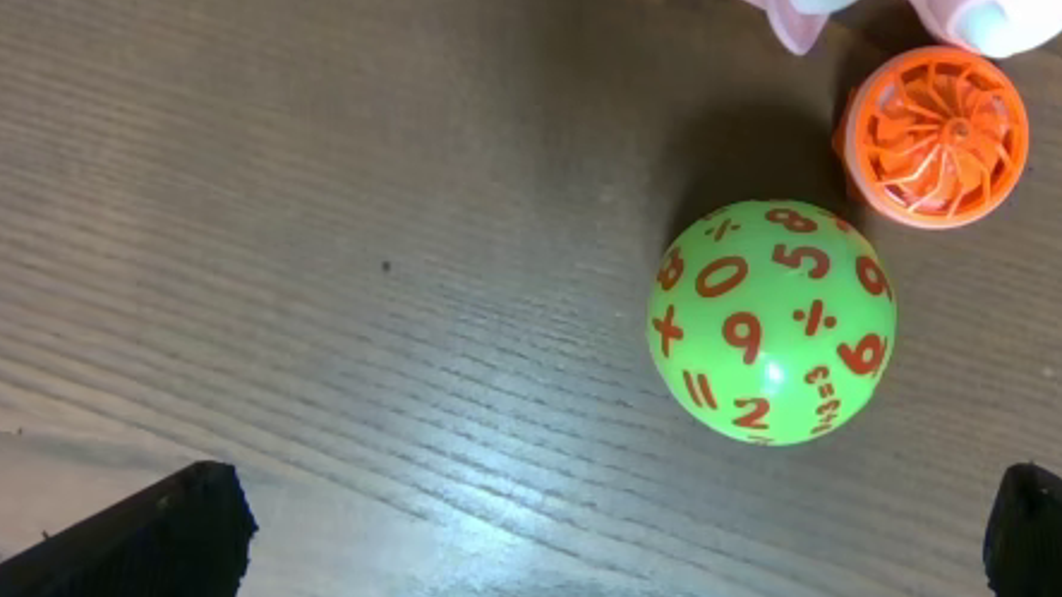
Operator: Which side of centre would the green number ball appear on in a copy of this photo wrongly mirrored left-to-right twice, left or right?
Robot: right
Operator: Would turning the camera to the left make the green number ball drift toward the edge of the frame?
Robot: yes
